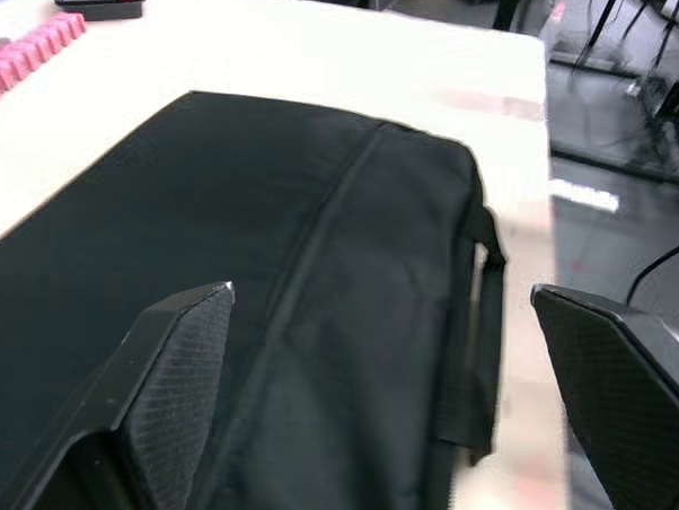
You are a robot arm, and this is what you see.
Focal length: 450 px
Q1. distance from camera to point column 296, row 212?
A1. 27.4 cm

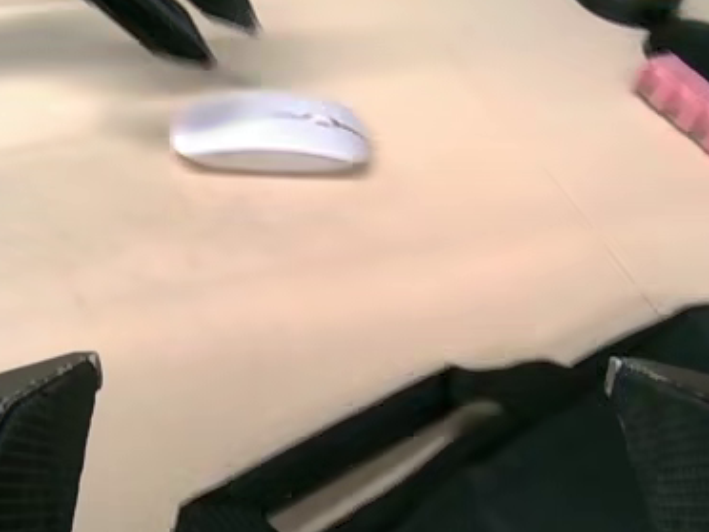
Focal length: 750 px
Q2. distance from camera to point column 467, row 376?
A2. 30.6 cm

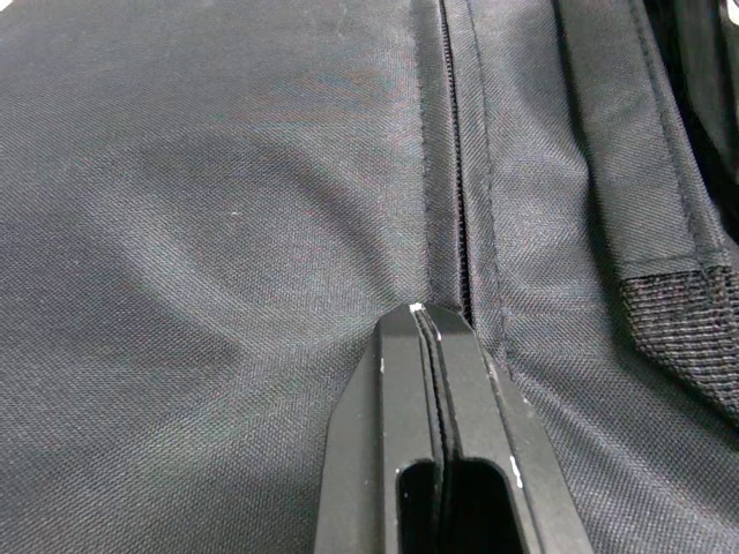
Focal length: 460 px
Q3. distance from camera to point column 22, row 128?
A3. 13.4 cm

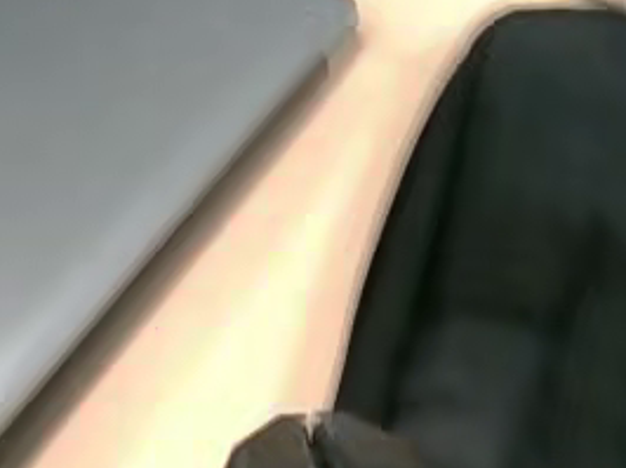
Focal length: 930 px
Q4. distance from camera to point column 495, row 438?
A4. 21.6 cm

